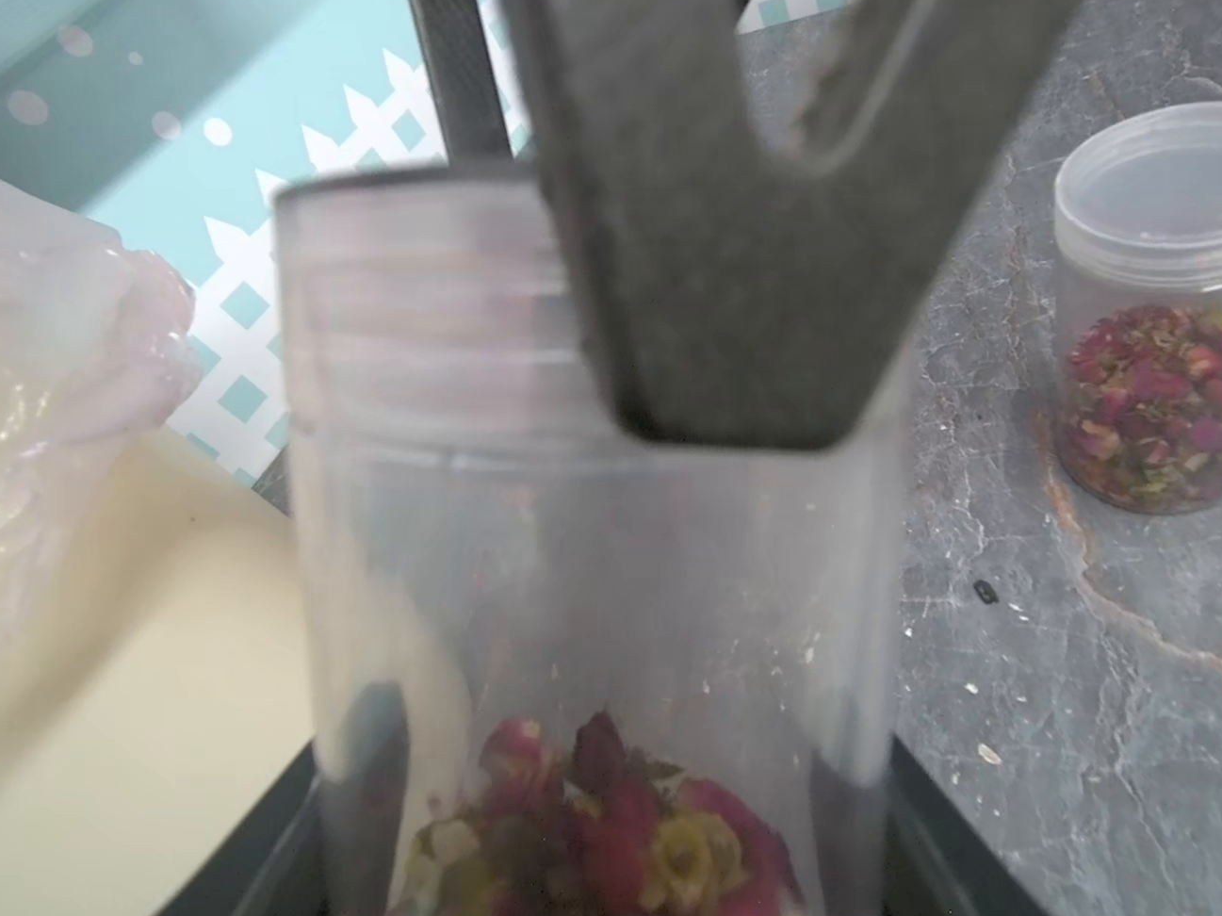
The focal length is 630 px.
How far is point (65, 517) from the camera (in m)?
0.129
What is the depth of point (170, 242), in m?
0.525
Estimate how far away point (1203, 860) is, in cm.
16.9
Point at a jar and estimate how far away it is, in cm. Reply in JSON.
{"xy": [1191, 194], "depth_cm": 16.1}
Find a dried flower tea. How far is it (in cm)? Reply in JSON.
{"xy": [1153, 433], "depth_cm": 20.0}
